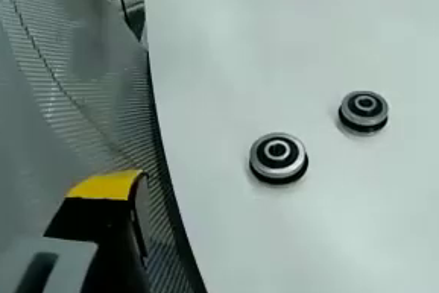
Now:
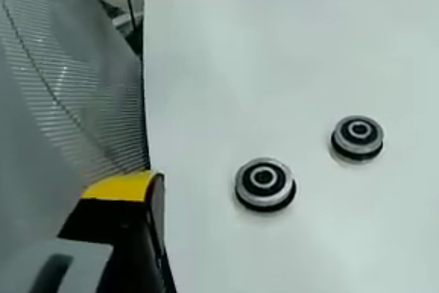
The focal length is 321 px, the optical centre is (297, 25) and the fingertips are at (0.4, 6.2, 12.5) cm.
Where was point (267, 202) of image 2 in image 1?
[281, 174]
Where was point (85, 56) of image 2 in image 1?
[89, 46]
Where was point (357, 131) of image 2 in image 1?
[363, 104]
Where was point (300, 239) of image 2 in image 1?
[313, 213]
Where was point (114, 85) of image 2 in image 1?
[118, 72]
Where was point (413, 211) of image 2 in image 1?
[421, 181]
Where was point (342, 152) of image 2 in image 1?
[349, 125]
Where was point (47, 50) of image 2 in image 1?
[52, 41]
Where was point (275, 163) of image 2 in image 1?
[287, 136]
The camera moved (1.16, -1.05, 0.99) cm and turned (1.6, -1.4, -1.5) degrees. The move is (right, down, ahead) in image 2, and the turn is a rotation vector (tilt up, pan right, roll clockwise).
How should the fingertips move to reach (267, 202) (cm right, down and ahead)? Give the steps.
Same point in image 1: (281, 174)
Lens distortion: too large to triangulate
Depth ≈ 19.5 cm
Right of the camera ≈ -2.1 cm
Down from the camera ≈ 12.1 cm
Offset = (right, down, depth) − fingertips = (-2.1, 12.1, 19.5) − (0.4, 6.2, 12.5) = (-2.5, 5.9, 7.0) cm
Would closing now pinch that exact spot? no
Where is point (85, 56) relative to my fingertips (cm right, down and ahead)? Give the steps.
Same point in image 1: (89, 46)
Lens distortion: too large to triangulate
Depth ≈ 26.5 cm
Right of the camera ≈ -20.8 cm
Down from the camera ≈ 3.1 cm
Offset = (right, down, depth) − fingertips = (-20.8, 3.1, 26.5) − (0.4, 6.2, 12.5) = (-21.2, -3.1, 14.0) cm
Would closing now pinch that exact spot? no
